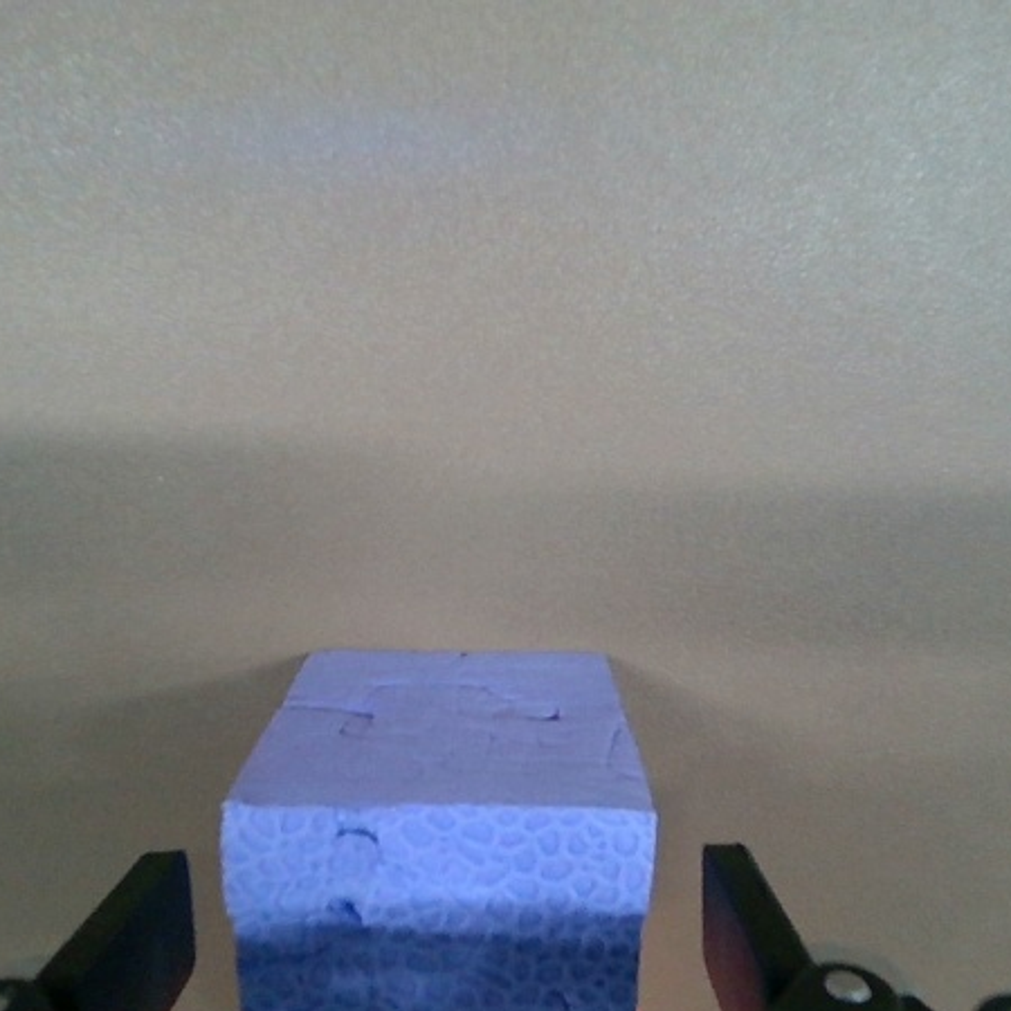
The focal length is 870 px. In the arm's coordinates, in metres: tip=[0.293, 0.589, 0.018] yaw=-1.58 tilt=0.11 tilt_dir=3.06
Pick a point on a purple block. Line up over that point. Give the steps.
Purple block: pixel (436, 866)
Spot straight below the gripper: (451, 859)
Offset right in the picture ≈ 0.001 m
Offset up in the picture ≈ 0.023 m
Picture right, in the arm's axes = (cos(yaw), sin(yaw)) = (cos(-1.58), sin(-1.58)) = (-0.009, -1.000)
Picture up, in the arm's axes = (-sin(yaw), cos(yaw)) = (1.000, -0.009)
Move = offset right · picture right + offset up · picture up = 0.001 · (-0.009, -1.000) + 0.023 · (1.000, -0.009) = (0.023, -0.001) m
Goal = tip + move = (0.293, 0.589) + (0.023, -0.001) = (0.316, 0.588) m
Length of the move = √(0.023² + (-0.001)²) = 0.023 m
Lined up before the move (within 0.02 m)? 0.023 ≥ 0.02, so no
